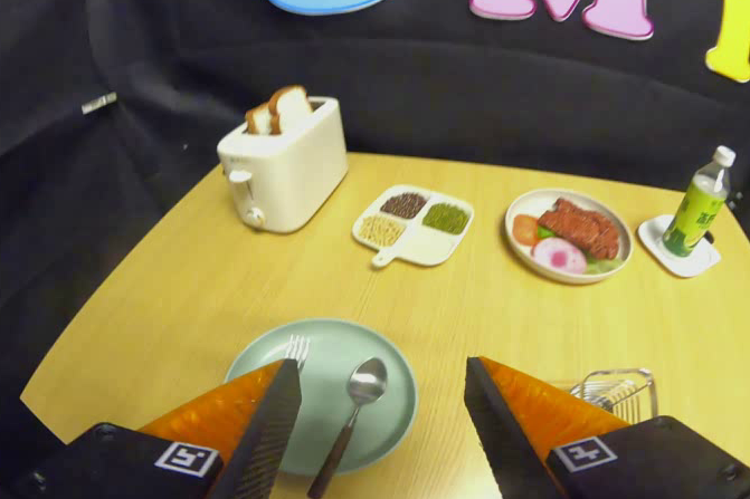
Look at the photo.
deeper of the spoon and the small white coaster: The small white coaster
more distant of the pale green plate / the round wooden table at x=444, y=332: The round wooden table
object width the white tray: 17.7 cm
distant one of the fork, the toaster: The toaster
